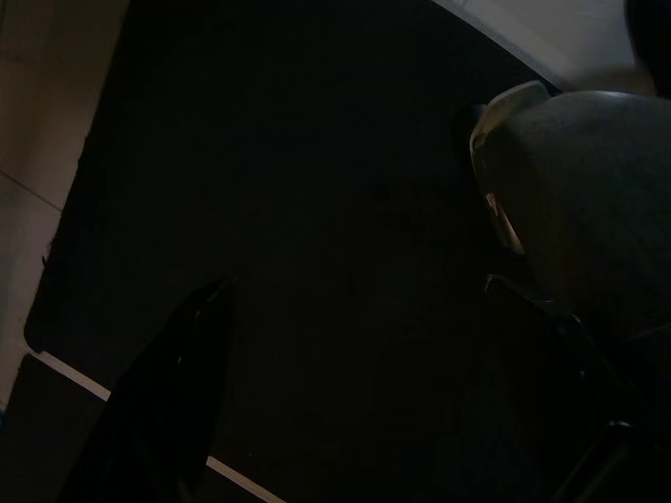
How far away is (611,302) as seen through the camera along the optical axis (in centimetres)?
8.5

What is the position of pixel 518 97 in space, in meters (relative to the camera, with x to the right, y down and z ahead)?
(0.080, -0.068, 0.183)

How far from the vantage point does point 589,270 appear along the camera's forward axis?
9.0 cm

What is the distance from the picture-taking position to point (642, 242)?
86 millimetres

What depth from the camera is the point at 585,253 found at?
0.09 metres

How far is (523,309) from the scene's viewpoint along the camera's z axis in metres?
0.09

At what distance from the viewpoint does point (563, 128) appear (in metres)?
0.12

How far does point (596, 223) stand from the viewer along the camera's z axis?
0.315 ft

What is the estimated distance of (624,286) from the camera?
8.4 centimetres

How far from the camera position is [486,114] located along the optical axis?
216 millimetres
